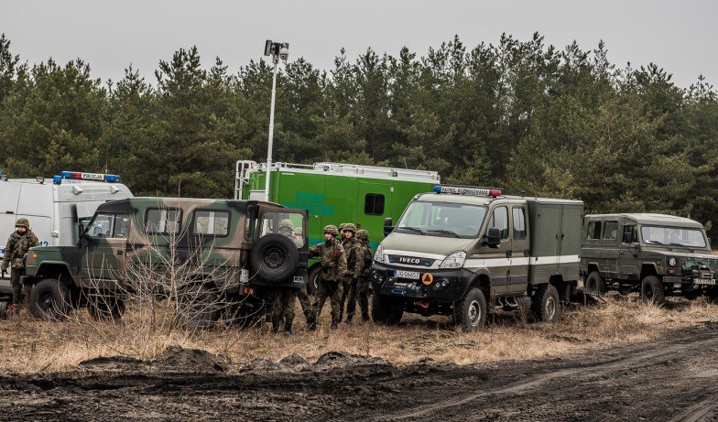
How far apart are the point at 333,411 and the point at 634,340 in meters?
8.18

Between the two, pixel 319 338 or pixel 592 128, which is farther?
pixel 592 128

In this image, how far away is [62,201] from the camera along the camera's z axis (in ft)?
51.1

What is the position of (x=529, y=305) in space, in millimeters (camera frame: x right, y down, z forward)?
(3089, 1707, 16295)

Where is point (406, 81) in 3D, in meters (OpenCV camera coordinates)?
(2.66, -7.35, 50.74)

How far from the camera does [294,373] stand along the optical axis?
31.3ft

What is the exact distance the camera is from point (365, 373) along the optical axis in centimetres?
987

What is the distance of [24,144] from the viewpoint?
4065 cm

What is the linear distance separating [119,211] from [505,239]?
6435 millimetres

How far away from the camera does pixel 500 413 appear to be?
8211 mm

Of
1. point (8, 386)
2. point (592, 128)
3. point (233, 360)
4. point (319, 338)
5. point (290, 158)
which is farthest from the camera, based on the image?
point (290, 158)

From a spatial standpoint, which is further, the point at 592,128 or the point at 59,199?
the point at 592,128

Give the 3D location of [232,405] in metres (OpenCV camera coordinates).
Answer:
(-1.13, 1.73, 7.97)

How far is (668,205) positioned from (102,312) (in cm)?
3511

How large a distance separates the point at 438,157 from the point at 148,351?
38014 millimetres

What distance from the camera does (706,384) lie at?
10.4 metres

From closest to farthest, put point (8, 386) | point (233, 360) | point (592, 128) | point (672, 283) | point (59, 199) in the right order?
point (8, 386)
point (233, 360)
point (59, 199)
point (672, 283)
point (592, 128)

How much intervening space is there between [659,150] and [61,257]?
3767cm

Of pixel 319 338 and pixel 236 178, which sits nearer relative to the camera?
pixel 319 338

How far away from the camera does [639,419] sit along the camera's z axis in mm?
8288

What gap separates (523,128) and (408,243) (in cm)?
3897

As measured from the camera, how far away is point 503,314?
1837 cm

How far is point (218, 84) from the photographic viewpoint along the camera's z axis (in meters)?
44.3
